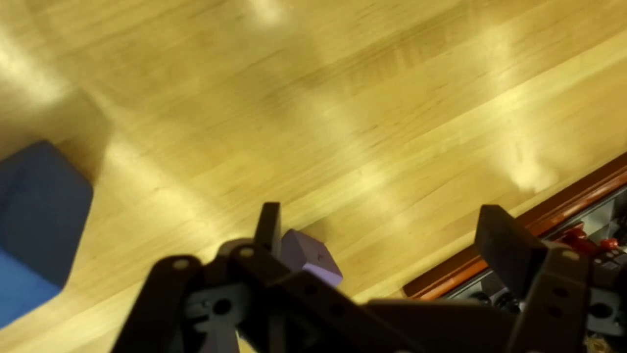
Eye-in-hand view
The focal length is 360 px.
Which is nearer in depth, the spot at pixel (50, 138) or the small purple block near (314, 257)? spot at pixel (50, 138)
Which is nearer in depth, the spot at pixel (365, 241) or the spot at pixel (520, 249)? spot at pixel (520, 249)
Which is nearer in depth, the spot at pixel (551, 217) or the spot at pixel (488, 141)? spot at pixel (488, 141)
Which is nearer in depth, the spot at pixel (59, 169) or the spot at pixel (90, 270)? spot at pixel (59, 169)
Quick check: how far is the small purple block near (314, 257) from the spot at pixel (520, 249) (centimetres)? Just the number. 15
